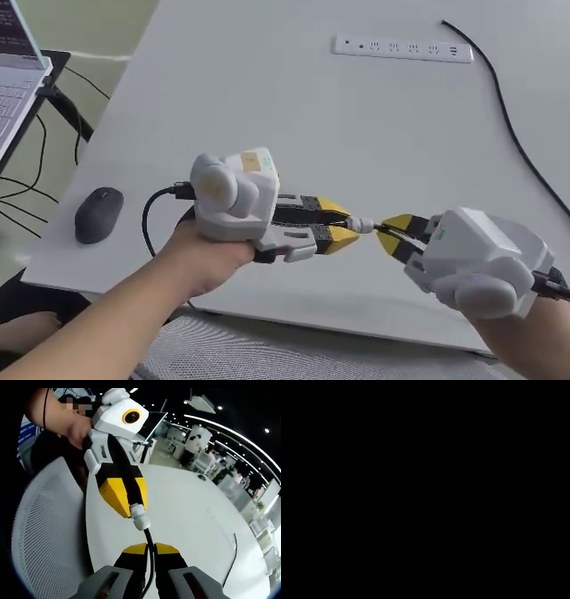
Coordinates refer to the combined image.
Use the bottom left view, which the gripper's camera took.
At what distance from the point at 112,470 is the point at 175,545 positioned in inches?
11.31

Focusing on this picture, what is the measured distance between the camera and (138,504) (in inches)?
4.44

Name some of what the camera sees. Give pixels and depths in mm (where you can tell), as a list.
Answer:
- gland [139, 517]: 105 mm
- thin black cable [150, 540]

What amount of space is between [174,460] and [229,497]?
10.374 feet

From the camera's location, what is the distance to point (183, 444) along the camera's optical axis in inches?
128.19

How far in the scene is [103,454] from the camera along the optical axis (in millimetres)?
107

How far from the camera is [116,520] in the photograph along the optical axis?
0.288 meters

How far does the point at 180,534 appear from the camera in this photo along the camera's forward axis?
304mm

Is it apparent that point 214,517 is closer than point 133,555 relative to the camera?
No

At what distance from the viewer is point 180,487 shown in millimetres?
557

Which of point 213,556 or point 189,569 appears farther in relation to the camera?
point 213,556

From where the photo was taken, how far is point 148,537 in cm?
10.8

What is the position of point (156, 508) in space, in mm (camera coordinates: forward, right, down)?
(374, 63, 57)

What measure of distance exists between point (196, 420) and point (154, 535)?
5621 millimetres

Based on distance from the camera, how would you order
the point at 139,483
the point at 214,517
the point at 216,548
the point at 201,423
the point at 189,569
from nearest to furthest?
1. the point at 189,569
2. the point at 139,483
3. the point at 216,548
4. the point at 214,517
5. the point at 201,423

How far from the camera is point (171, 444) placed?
4229mm

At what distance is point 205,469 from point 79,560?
297.8 cm

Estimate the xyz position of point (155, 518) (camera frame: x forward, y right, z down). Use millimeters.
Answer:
(333, 53, 87)
